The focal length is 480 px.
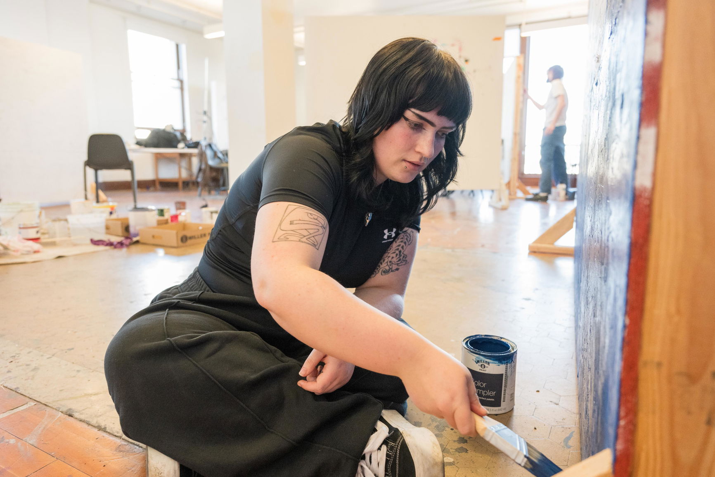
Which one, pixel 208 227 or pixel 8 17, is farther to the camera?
pixel 8 17

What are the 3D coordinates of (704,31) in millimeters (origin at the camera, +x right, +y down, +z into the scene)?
(230, -137, 317)

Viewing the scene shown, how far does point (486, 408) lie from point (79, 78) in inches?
217

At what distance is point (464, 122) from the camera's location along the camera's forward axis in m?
0.88

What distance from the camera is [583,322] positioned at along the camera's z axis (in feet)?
3.01

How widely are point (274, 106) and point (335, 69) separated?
1.02 metres

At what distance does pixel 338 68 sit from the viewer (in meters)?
4.08

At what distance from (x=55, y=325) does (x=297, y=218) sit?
49.6 inches

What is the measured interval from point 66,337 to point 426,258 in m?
1.65

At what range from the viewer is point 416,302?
69.7 inches

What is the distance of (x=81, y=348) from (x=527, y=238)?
2588mm

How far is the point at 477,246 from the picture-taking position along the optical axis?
283 centimetres

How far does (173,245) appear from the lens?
279cm

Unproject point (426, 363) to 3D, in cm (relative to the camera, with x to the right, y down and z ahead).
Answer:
(8, 15, 57)

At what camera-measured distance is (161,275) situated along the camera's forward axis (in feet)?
7.14

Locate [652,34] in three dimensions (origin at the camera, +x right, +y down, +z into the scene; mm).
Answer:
(200, -139, 325)

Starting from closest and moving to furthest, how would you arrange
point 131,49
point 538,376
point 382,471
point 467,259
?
1. point 382,471
2. point 538,376
3. point 467,259
4. point 131,49

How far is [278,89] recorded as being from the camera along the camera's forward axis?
3309mm

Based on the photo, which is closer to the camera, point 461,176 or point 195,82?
point 461,176

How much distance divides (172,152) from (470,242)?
5074mm

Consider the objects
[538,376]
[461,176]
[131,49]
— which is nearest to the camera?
[538,376]

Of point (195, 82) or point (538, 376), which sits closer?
point (538, 376)

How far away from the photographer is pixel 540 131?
7.32 m
